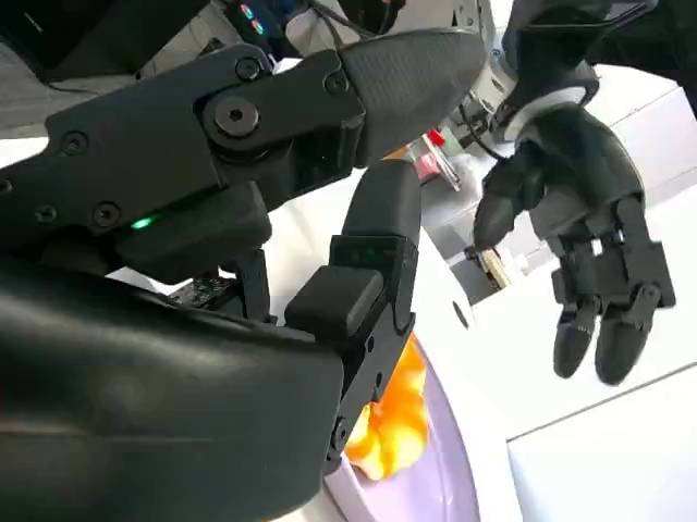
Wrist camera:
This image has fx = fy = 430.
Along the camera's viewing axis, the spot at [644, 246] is 24.5 centimeters out.
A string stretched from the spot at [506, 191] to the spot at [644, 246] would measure 8.3 centimeters.
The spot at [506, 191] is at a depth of 26.1 centimeters.
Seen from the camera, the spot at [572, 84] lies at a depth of 26.4 centimeters.
